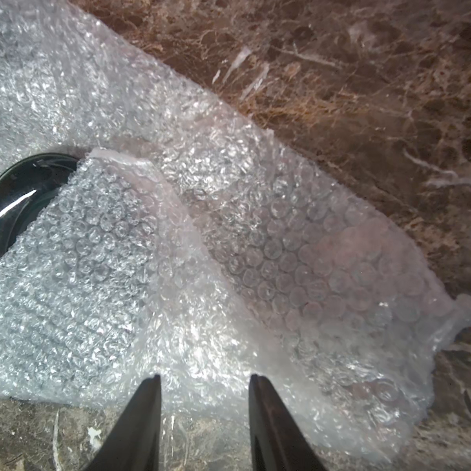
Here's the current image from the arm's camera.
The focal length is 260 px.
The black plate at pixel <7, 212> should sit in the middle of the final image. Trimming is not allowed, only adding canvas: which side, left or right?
Left
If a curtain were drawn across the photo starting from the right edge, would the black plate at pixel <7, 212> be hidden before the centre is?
No
